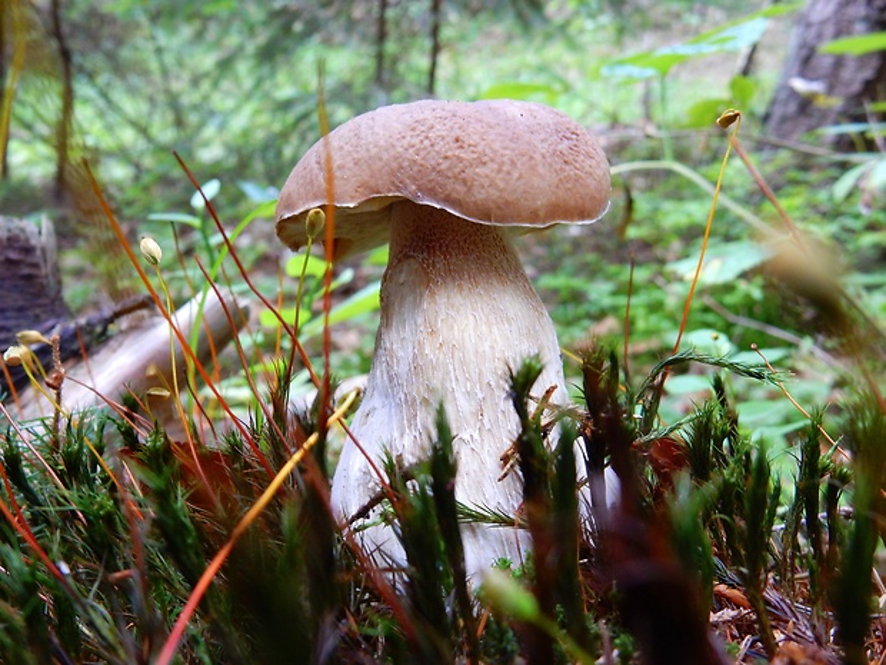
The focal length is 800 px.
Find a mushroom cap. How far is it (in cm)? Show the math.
Pixel: (448, 169)
Edge pixels: (285, 186), (605, 158)
Apparent span = √((605 − 285)² + (186 − 158)²) = 321 px
Physical span ≈ 6.6 cm
Distance from the camera = focal length × physical span ÷ apparent span = 800 × 6.6 ÷ 321 = 16.4 cm
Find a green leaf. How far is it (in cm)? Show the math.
Pixel: (690, 49)
Edge pixels: (605, 75), (768, 25)
Apparent span = √((768 − 605)² + (75 − 25)²) = 170 px
Physical span ≈ 6.2 cm
Distance from the camera = focal length × physical span ÷ apparent span = 800 × 6.2 ÷ 170 = 29.2 cm
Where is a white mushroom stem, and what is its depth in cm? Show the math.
Pixel: (452, 368)
Edge pixels: (460, 219), (469, 574)
Apparent span = √((469 − 460)² + (574 − 219)²) = 355 px
Physical span ≈ 8.1 cm
Distance from the camera = focal length × physical span ÷ apparent span = 800 × 8.1 ÷ 355 = 18.3 cm
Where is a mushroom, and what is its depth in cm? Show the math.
Pixel: (448, 285)
Edge pixels: (460, 105), (469, 572)
Apparent span = √((469 − 460)² + (572 − 105)²) = 467 px
Physical span ≈ 10.3 cm
Distance from the camera = focal length × physical span ÷ apparent span = 800 × 10.3 ÷ 467 = 17.6 cm
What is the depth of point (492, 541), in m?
0.163
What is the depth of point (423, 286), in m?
0.186
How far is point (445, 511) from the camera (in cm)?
11.5
